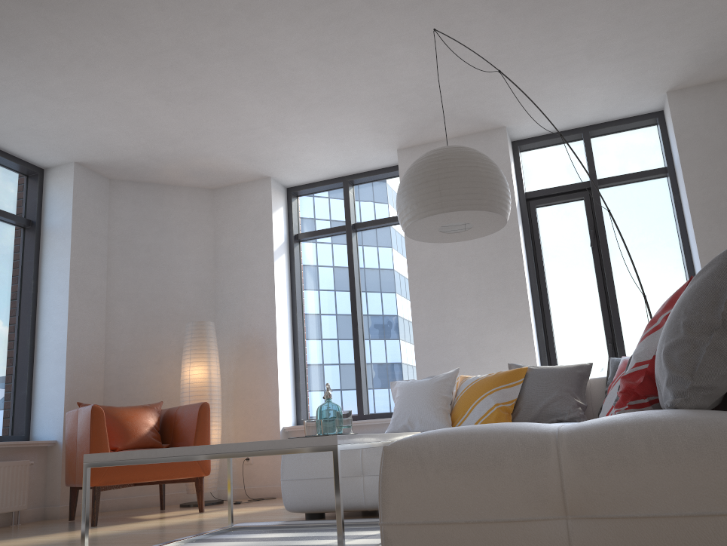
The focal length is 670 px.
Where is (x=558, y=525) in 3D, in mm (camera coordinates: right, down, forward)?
(406, 524, 1388)

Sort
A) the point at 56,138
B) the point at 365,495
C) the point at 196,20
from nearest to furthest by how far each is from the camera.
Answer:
the point at 365,495 → the point at 196,20 → the point at 56,138

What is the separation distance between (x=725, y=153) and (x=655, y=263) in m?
1.02

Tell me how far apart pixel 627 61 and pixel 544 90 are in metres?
0.64

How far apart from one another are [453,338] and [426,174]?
257 cm

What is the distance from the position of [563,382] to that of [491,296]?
59.1 inches

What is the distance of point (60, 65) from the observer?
4490 mm

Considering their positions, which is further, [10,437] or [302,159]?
[302,159]

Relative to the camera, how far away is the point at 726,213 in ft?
16.7

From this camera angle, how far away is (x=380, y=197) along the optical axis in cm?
663

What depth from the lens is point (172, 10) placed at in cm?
401

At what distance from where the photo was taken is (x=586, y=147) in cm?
589

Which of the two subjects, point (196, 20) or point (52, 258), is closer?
point (196, 20)

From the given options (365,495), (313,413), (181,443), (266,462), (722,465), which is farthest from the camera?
(313,413)

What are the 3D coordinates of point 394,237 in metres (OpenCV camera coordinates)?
(0.30, -0.35, 6.49)

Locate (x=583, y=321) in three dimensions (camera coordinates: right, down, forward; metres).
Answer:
(1.89, 0.42, 5.72)

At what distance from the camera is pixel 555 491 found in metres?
1.40

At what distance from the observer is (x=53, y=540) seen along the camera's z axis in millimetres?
3790

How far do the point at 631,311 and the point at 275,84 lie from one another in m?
3.43

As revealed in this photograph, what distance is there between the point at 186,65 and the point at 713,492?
166 inches

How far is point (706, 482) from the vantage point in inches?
51.4

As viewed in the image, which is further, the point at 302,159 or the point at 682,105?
the point at 302,159

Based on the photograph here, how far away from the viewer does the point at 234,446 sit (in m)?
2.44
